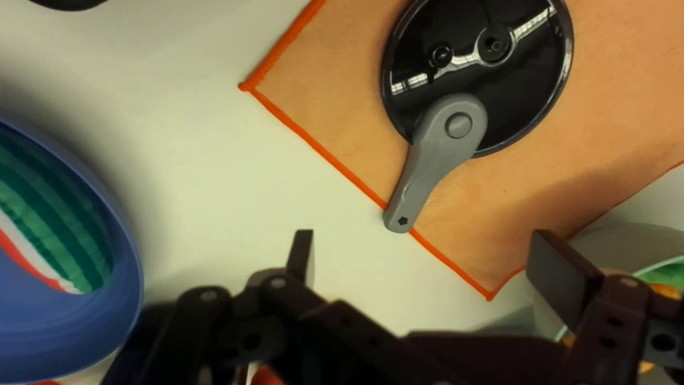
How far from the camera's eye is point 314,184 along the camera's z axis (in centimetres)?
29.3

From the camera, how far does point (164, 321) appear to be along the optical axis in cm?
32.6

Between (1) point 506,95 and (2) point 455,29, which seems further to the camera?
(1) point 506,95

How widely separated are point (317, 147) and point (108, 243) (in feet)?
0.525

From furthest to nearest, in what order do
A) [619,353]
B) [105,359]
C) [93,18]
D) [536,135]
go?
[105,359], [536,135], [93,18], [619,353]

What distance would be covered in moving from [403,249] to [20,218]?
0.851 feet

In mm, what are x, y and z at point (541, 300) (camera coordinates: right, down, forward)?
(155, 84, 309)

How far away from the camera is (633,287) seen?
11.2 centimetres

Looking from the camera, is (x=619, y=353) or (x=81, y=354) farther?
(x=81, y=354)

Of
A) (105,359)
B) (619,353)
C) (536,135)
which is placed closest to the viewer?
(619,353)

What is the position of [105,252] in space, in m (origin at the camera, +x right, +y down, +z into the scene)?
(-0.163, 0.042, 0.275)

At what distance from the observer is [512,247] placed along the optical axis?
33.5 centimetres

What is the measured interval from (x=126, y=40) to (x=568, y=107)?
0.945 ft

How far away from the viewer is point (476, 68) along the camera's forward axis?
246 millimetres

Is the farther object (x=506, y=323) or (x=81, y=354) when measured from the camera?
(x=506, y=323)

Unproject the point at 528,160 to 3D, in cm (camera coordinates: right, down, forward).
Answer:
(13.8, -2.4, 29.4)

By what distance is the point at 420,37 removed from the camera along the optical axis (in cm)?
23.7

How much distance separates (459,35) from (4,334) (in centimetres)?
42.0

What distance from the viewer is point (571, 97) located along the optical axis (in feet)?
0.892

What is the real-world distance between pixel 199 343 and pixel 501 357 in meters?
0.068

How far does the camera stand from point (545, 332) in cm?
28.9

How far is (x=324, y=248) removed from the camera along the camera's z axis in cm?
32.5

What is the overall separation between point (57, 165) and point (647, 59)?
38.5cm
